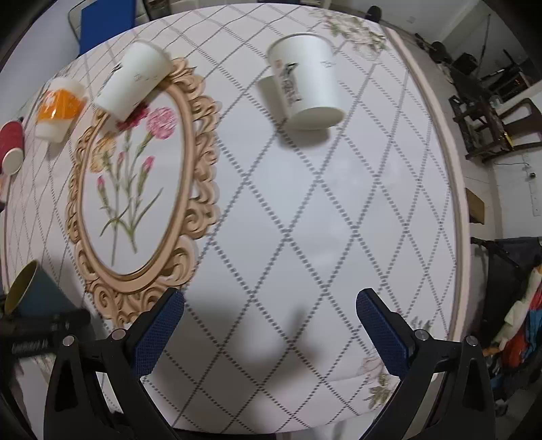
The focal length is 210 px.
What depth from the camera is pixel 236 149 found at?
0.183 m

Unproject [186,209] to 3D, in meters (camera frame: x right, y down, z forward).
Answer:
(-0.074, -0.018, 0.177)

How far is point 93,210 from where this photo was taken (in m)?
0.169

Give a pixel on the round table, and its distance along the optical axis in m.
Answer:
(339, 203), 0.185 m

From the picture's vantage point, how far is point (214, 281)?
174 millimetres

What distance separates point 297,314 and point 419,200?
0.183m

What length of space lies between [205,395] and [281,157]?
0.839ft

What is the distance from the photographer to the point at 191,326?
169mm

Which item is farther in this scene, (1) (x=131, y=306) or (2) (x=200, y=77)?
(2) (x=200, y=77)

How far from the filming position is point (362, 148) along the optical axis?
0.191m

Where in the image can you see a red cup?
(12, 146)

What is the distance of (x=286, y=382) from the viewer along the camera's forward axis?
0.558 ft

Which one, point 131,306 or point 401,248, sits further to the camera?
point 401,248

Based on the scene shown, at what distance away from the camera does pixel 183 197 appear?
177 millimetres

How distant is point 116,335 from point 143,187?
0.154m

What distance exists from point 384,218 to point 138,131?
277mm

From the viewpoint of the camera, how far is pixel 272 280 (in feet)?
0.581

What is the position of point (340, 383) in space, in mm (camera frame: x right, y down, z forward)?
(78, 167, 173)
